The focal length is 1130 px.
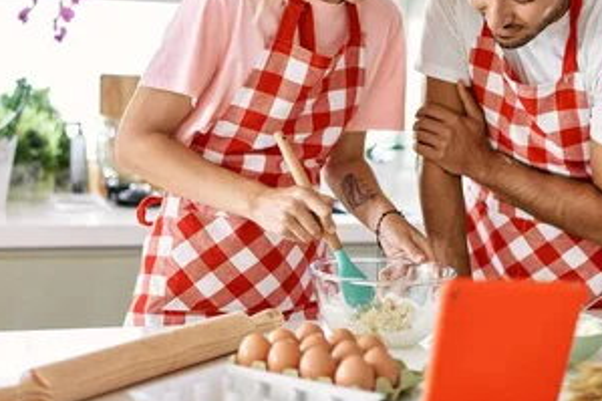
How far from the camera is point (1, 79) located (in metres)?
2.91

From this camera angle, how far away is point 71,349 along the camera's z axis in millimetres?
1215

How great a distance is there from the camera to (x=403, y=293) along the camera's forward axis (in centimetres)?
122

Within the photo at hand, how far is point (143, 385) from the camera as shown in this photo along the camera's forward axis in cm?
106

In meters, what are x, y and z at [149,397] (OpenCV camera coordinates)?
(-0.12, 0.16, 0.91)

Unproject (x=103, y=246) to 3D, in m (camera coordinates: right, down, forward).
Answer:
(-0.39, 0.09, 2.30)

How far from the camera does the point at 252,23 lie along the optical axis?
5.00 ft

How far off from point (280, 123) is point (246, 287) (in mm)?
233

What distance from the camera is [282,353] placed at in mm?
987

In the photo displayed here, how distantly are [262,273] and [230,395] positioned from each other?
68cm

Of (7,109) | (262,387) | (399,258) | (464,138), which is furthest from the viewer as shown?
(7,109)

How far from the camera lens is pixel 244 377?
3.18ft

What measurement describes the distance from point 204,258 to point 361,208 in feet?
0.75

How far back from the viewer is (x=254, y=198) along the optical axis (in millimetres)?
1386

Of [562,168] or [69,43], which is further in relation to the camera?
[69,43]

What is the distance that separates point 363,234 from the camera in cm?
236

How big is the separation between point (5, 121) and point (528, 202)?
140 centimetres

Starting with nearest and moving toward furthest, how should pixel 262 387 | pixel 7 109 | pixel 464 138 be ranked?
pixel 262 387, pixel 464 138, pixel 7 109

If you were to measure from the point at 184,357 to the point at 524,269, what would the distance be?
72 centimetres

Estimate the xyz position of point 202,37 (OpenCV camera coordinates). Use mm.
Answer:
(-129, -215, 1501)

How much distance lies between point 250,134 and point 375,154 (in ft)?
4.70

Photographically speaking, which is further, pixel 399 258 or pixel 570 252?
pixel 570 252

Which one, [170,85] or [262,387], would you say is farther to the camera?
[170,85]
